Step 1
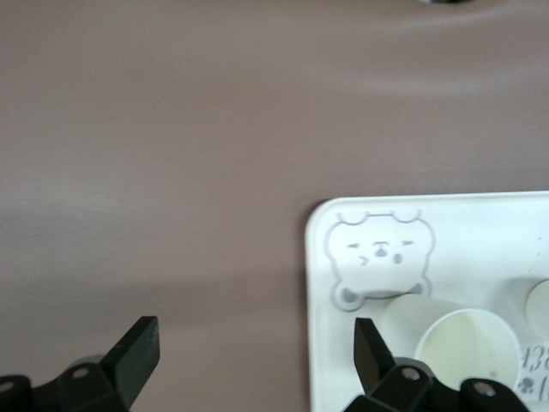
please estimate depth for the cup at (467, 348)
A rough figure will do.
28 centimeters.
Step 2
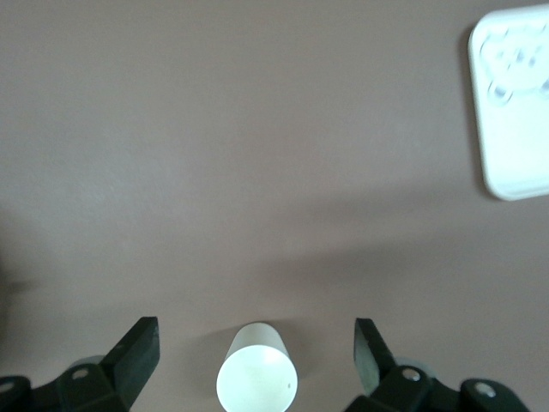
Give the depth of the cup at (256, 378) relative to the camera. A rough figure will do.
32 centimeters.
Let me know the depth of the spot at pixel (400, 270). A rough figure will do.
41 centimeters.
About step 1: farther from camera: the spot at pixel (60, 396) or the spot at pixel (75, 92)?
The spot at pixel (75, 92).
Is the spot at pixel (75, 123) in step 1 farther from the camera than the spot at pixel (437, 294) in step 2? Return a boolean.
False
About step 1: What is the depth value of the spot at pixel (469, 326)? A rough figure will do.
27 centimeters.
